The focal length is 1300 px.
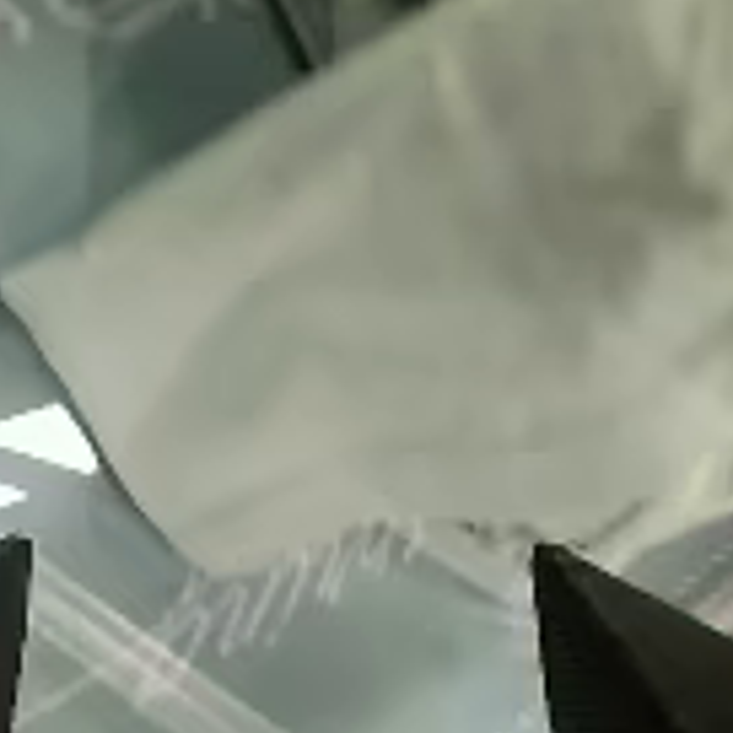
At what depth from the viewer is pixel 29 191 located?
17.9cm

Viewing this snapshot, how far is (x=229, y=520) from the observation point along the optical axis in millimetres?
240

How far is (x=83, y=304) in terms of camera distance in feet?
0.636

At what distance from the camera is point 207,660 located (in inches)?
9.92

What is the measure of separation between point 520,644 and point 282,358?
170mm

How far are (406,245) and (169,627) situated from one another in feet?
0.282

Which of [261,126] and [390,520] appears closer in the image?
[261,126]

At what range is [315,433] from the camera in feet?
0.832

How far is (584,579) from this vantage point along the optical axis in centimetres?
11.0

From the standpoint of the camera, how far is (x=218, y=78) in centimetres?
20.2

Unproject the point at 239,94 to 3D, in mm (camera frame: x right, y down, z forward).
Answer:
(-20, -43, 207)

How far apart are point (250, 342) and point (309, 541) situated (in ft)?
0.182

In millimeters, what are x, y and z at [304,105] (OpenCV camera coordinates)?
(-10, -44, 218)

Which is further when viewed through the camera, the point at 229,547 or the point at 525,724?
the point at 525,724

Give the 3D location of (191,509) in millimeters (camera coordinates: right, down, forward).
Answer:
(-31, 26, 231)

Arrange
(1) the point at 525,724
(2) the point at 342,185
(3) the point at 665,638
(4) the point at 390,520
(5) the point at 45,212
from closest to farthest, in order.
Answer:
(3) the point at 665,638
(5) the point at 45,212
(2) the point at 342,185
(4) the point at 390,520
(1) the point at 525,724

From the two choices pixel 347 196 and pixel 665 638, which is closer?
pixel 665 638

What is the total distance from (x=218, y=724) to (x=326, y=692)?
0.038 metres

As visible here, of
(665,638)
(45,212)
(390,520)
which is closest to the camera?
(665,638)

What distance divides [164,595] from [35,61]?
0.337ft

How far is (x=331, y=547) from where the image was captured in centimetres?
27.5

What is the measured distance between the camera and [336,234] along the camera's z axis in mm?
237

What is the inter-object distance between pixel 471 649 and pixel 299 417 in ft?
0.420
